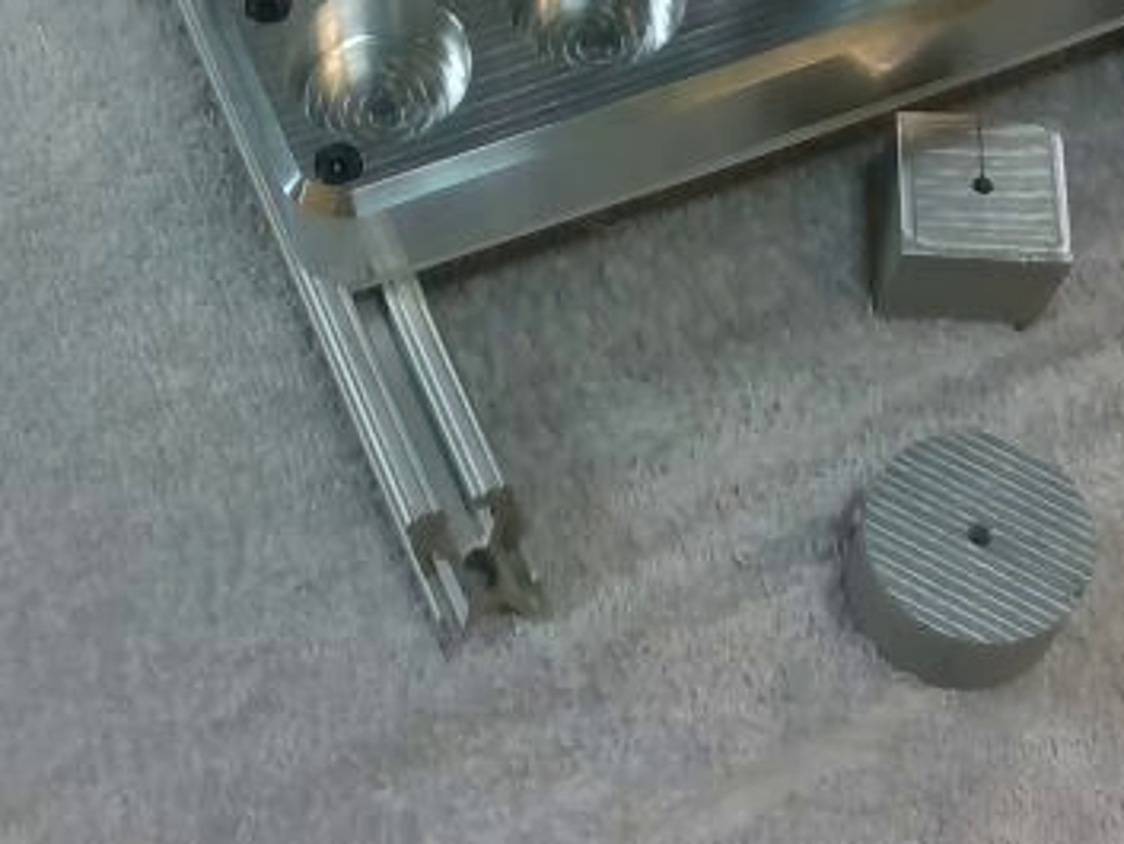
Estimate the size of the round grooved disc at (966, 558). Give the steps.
True size ≈ 5.2 cm
Endpoints: (911, 669), (1019, 453)
Apparent size = sqrt((1019 - 911)^2 + (669 - 453)^2) = 241 px
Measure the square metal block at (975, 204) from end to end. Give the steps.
True size ≈ 4.6 cm
Endpoints: (970, 317), (980, 120)
Apparent size = sqrt((980 - 970)^2 + (317 - 120)^2) = 197 px
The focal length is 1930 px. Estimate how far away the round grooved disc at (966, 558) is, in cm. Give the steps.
Distance = focal length * true size / apparent size = 1930 * 5.2 / 241 = 41.6 cm
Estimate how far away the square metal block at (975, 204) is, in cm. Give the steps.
Distance = focal length * true size / apparent size = 1930 * 4.6 / 197 = 45.1 cm
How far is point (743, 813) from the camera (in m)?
0.410
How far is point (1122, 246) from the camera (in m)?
0.474
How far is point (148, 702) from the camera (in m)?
0.418
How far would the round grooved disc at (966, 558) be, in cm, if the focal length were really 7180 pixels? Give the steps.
Distance = focal length * true size / apparent size = 7180 * 5.2 / 241 = 154.9 cm
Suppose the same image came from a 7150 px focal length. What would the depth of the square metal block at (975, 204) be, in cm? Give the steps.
Distance = focal length * true size / apparent size = 7150 * 4.6 / 197 = 167.0 cm
